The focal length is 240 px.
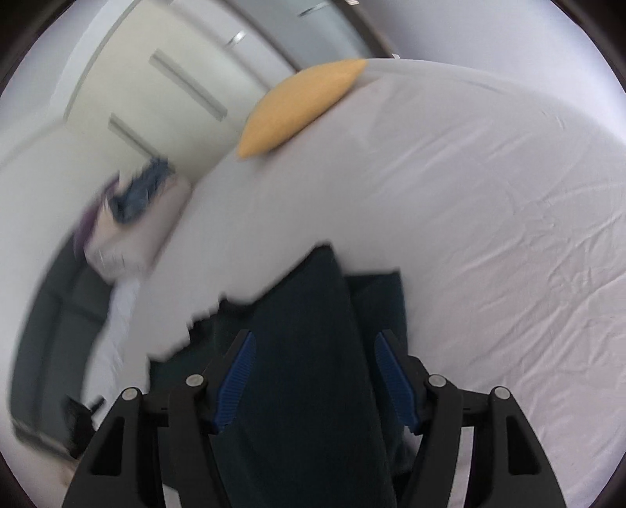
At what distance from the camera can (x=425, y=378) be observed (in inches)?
2.89

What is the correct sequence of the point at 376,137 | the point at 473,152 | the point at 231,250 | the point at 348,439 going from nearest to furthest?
the point at 348,439 < the point at 473,152 < the point at 376,137 < the point at 231,250

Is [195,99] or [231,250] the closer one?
[231,250]

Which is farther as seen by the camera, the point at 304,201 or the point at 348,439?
the point at 304,201

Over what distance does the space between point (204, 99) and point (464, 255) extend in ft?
7.411

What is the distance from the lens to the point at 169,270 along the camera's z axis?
0.621 m

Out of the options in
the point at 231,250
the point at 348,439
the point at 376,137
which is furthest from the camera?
the point at 231,250

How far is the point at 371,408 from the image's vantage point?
0.127 meters

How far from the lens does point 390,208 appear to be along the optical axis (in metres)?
0.207

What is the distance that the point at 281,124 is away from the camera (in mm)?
437

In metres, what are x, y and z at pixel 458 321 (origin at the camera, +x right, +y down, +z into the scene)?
(0.085, 0.031, 0.123)

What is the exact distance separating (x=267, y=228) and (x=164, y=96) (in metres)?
2.124

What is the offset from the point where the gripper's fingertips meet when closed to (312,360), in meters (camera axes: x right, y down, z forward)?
(-0.003, 0.032, 0.045)

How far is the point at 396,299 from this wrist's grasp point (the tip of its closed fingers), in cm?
6.3

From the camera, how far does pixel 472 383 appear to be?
0.327 feet

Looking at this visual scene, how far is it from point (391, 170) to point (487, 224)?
0.410 feet

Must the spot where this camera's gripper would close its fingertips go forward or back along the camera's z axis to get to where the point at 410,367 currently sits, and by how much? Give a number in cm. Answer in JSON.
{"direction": "back", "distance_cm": 5.0}

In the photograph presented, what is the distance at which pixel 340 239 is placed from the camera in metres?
0.229

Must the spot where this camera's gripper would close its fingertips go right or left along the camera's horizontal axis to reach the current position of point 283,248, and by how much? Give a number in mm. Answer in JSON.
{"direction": "left", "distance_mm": 39}

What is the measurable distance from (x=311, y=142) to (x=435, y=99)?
0.787 ft

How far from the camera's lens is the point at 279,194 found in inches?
14.56

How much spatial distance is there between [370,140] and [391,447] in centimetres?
33.3

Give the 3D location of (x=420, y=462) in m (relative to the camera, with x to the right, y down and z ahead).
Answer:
(0.026, 0.048, 0.042)

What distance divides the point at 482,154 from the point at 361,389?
0.726 feet

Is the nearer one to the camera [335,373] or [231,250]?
[335,373]

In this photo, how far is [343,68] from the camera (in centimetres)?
42.4

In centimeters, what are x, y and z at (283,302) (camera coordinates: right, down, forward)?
(-3.1, 3.1, 23.1)
